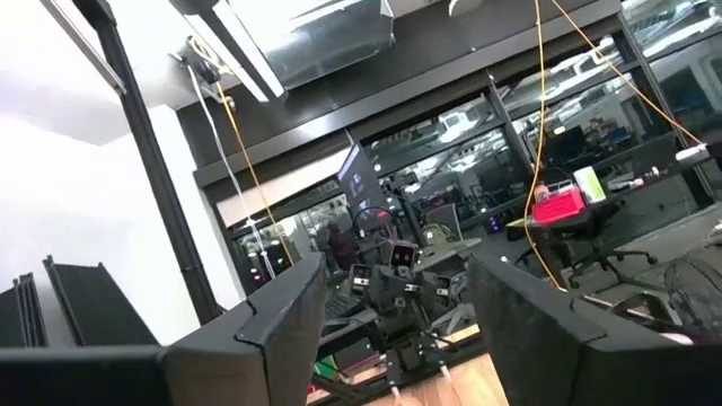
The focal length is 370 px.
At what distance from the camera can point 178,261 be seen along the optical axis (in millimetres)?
755

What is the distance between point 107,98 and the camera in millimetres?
2855

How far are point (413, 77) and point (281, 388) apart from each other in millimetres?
4084

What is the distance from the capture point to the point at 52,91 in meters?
2.57

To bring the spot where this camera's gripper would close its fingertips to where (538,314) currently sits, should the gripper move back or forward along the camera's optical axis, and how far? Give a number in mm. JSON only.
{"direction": "back", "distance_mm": 39}

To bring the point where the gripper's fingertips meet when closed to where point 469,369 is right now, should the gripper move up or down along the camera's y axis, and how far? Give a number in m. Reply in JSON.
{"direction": "down", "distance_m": 0.301}

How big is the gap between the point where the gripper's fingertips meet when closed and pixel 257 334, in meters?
0.06

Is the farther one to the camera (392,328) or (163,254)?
(163,254)

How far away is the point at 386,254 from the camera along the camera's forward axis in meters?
0.68

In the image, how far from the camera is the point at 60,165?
2.65 meters

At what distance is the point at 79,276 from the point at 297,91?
2.48 metres

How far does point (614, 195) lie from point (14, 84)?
403.8 cm

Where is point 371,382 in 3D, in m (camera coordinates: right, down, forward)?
(0.008, 0.395, 0.801)

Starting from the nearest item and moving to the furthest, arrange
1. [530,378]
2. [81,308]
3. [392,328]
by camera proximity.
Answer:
1. [530,378]
2. [392,328]
3. [81,308]

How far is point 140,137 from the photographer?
791mm

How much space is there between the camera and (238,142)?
3.70m

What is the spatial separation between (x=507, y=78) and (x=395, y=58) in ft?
4.15

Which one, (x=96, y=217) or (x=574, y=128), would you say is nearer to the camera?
(x=96, y=217)

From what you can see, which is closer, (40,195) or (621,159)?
(40,195)

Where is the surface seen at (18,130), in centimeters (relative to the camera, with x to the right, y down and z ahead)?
(-241.5, -50.3, 250.2)

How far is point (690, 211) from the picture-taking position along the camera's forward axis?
4.02 meters

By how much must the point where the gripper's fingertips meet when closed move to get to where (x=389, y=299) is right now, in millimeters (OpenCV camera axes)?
(25, 139, 488)

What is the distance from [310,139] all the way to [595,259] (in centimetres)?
303.2

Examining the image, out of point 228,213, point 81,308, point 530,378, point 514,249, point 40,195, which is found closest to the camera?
point 530,378

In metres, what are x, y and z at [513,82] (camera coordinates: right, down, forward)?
(1.647, -1.357, 4.111)

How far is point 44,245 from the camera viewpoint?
91.85 inches

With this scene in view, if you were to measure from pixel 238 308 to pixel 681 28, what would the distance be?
18.091 ft
